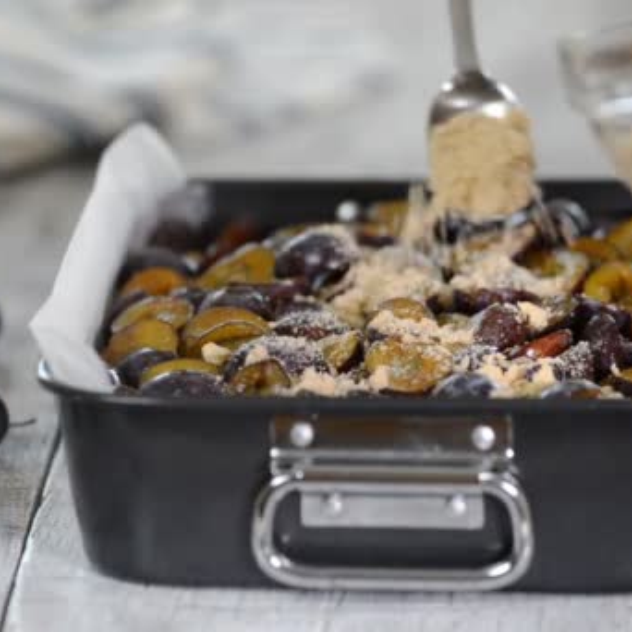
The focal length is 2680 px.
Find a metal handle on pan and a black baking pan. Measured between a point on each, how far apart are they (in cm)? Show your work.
Metal handle on pan: pixel (392, 496), depth ≈ 87.9 cm
Black baking pan: pixel (407, 470), depth ≈ 87.5 cm
Difference across the image ≈ 1.0 cm
Depth difference = 87.9 - 87.5 = 0.4 cm
Total distance = sqrt(difference across the image^2 + depth difference^2) = sqrt(1.0^2 + 0.4^2) = 1.1 cm
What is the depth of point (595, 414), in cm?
86.2
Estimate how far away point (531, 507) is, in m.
0.882
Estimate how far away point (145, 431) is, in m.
0.884
